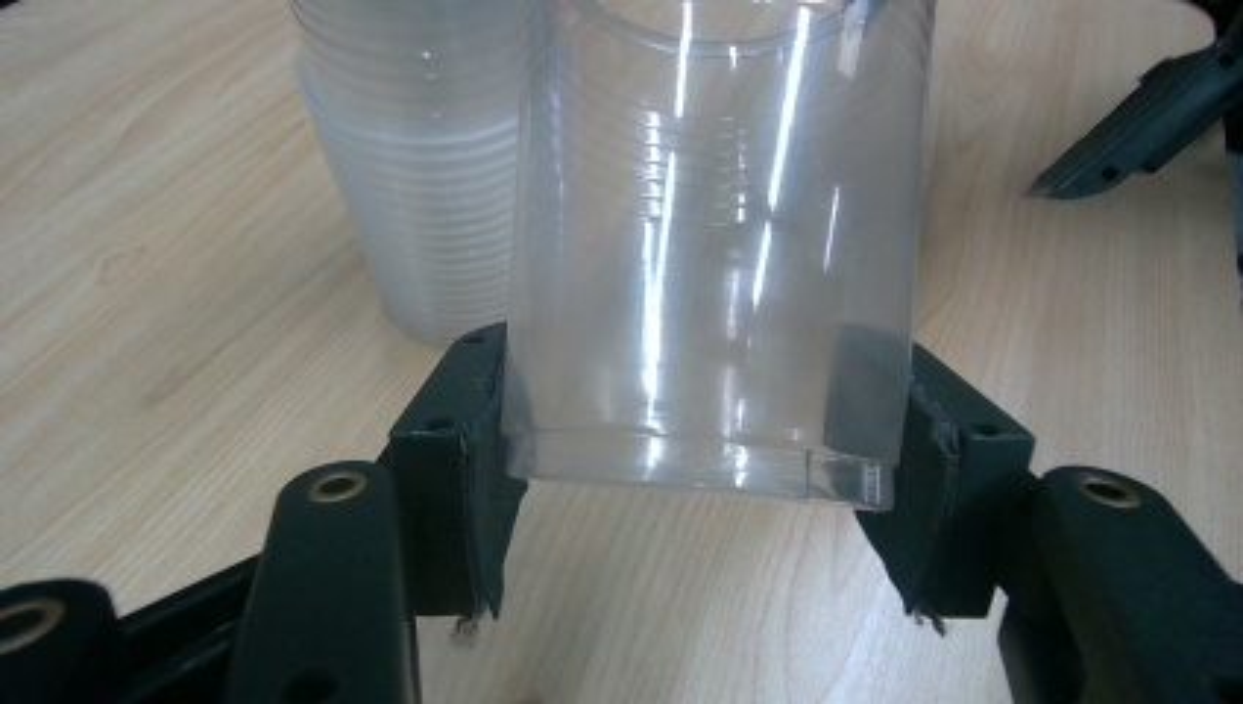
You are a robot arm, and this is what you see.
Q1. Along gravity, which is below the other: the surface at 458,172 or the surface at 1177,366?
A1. It's the surface at 1177,366.

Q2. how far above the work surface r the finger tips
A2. I'd estimate 9.6 centimeters.

